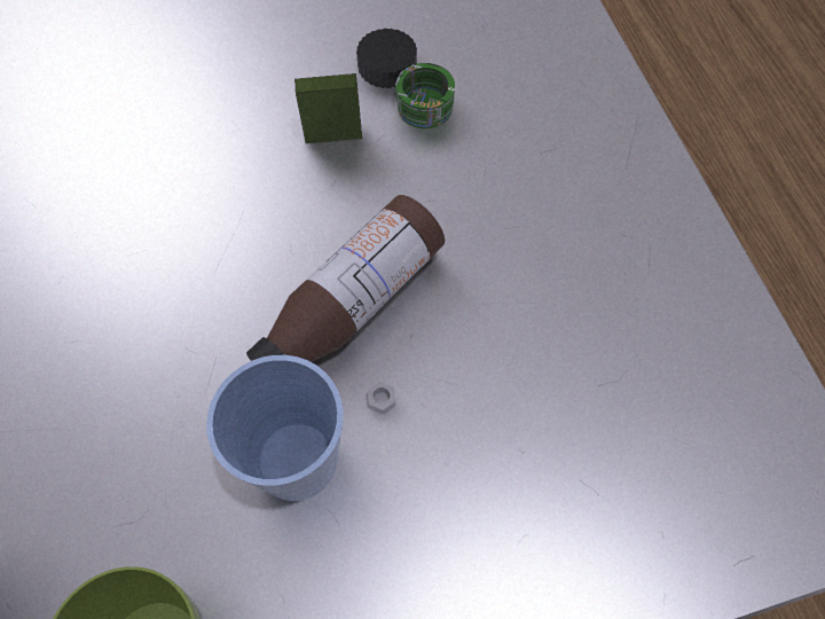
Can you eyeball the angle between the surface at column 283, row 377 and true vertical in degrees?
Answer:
Approximately 8 deg.
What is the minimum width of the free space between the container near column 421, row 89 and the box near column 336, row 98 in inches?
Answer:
Approximately 1 inch.
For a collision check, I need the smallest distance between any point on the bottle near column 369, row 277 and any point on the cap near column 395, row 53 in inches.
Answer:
Approximately 5 inches.
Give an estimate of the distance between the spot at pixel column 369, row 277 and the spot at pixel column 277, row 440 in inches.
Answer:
Approximately 4 inches.
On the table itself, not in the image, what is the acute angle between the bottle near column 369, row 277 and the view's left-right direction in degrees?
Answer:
Approximately 49 deg.
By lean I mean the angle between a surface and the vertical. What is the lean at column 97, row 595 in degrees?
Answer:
Approximately 9 deg.
